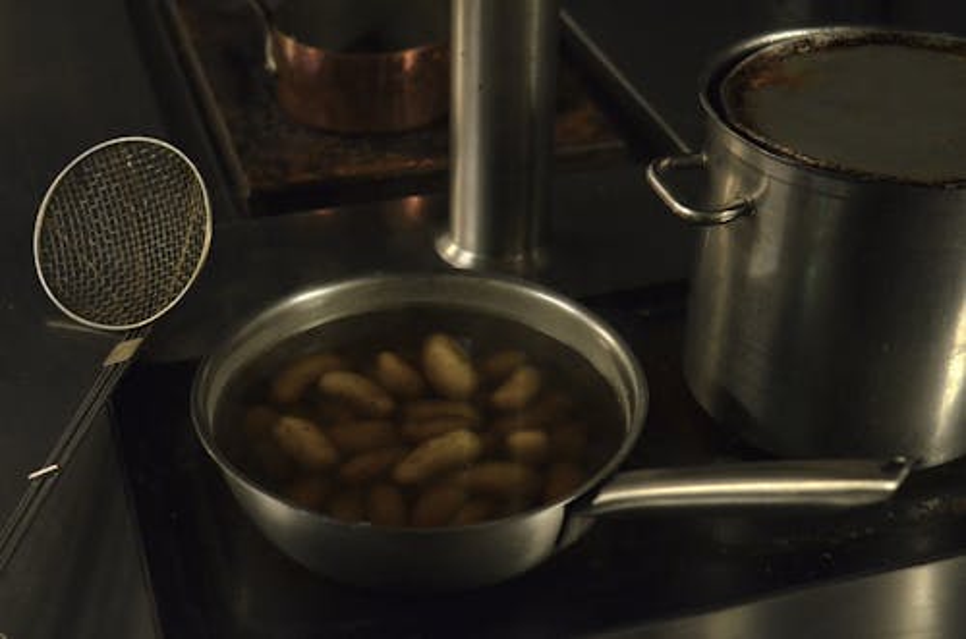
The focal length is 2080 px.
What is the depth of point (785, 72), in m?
1.373
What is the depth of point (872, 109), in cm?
132.0
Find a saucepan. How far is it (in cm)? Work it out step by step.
Location: (516, 460)
Edge pixels: (192, 402), (899, 483)
Apparent size = √((899 - 192)² + (483 - 402)²) = 712 px
Physical size ≈ 45.1 cm
Depth = focal length · physical size / apparent size = 2080 · 45.1 / 712 = 131.8 cm
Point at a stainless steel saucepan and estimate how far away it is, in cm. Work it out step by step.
Location: (516, 529)
Edge pixels: (192, 414), (893, 489)
Apparent size = √((893 - 192)² + (489 - 414)²) = 705 px
Physical size ≈ 42.2 cm
Depth = focal length · physical size / apparent size = 2080 · 42.2 / 705 = 124.5 cm
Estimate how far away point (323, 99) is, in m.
1.770
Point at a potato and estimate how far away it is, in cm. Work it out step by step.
Location: (437, 456)
Edge pixels: (393, 477), (478, 439)
Apparent size = √((478 - 393)² + (477 - 439)²) = 93 px
Physical size ≈ 5.9 cm
Depth = focal length · physical size / apparent size = 2080 · 5.9 / 93 = 132.0 cm
